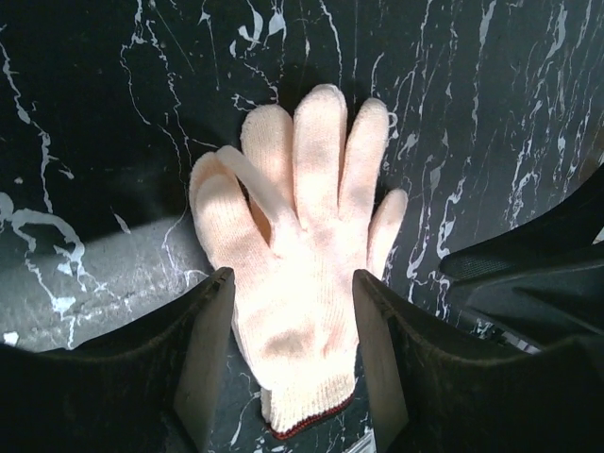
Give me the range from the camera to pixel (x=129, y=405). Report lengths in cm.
5.7
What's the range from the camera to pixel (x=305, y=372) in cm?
23.0
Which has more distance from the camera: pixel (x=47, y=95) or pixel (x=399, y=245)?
pixel (x=399, y=245)
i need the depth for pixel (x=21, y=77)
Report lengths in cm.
11.6
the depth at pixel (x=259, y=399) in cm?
24.4
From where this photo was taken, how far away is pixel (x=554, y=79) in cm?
34.8
